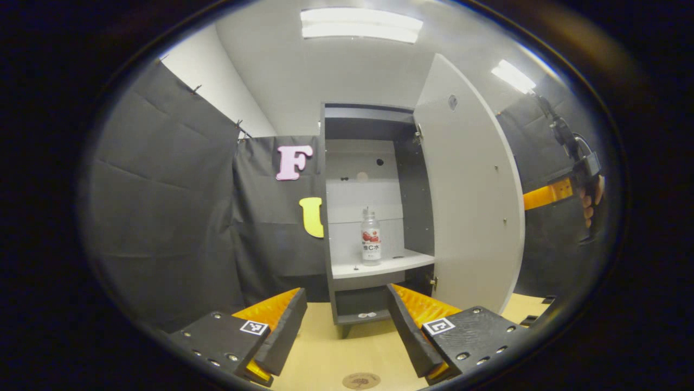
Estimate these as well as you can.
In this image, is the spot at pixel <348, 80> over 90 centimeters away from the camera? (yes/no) Yes.
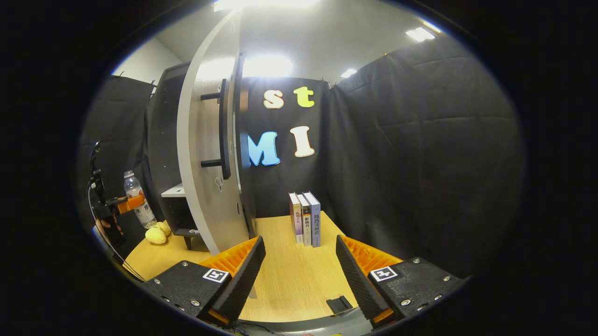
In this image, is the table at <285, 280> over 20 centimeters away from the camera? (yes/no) Yes.
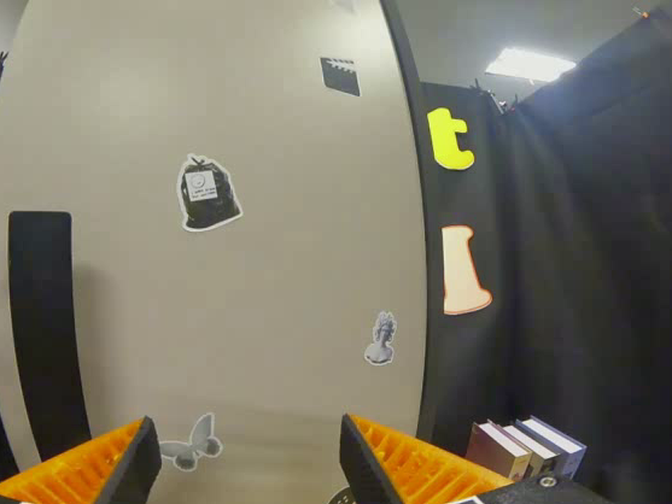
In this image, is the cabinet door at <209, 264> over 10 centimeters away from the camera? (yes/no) Yes.
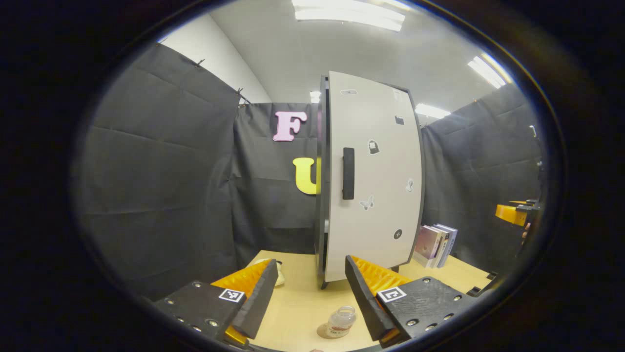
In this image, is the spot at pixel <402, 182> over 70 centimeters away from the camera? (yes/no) No.
